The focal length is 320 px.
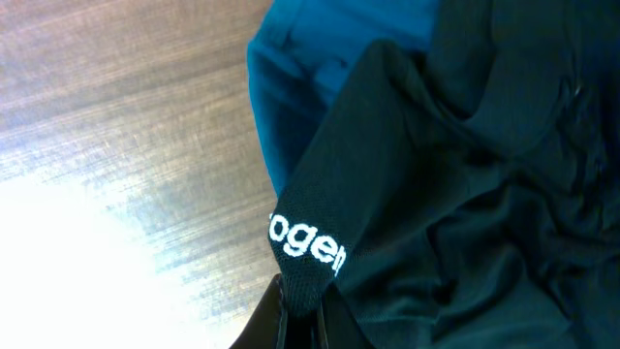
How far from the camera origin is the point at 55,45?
0.22 m

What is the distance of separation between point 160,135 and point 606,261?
0.34 meters

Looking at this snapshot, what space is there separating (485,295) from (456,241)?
0.136 feet

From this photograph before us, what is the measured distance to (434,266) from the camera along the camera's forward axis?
22.2 centimetres

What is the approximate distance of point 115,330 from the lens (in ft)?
0.69

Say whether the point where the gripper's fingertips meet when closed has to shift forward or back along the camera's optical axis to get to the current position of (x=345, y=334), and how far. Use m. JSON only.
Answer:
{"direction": "back", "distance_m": 0.036}

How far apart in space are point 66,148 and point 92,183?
3.0 centimetres

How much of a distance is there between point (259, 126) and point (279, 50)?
0.06 m

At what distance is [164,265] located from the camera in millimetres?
215

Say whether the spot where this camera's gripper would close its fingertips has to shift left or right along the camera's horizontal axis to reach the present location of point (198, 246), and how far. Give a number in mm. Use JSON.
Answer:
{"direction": "left", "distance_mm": 75}

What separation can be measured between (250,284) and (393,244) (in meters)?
0.10

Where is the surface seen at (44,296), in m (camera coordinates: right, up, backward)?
(-0.175, -0.082, -0.207)

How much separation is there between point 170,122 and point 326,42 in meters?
0.13

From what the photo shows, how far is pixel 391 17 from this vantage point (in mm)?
229

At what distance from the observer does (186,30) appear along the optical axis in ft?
0.74

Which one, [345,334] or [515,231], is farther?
[515,231]

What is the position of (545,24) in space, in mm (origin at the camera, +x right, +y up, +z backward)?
(184, 114, -239)

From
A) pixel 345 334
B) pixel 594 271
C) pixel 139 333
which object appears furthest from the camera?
pixel 594 271

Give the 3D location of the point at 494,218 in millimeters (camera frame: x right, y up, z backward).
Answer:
(139, -33, -231)

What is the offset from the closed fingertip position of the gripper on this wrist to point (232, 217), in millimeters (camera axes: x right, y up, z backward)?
(-52, 4, -126)

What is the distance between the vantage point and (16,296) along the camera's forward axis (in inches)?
8.12

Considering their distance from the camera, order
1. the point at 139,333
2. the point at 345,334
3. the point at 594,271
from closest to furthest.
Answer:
the point at 345,334 < the point at 139,333 < the point at 594,271

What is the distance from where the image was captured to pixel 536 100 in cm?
23.5

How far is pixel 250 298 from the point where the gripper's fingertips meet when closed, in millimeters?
139

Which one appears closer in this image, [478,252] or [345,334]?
[345,334]

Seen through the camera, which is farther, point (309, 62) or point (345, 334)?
point (309, 62)

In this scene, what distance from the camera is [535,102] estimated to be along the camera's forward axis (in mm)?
235
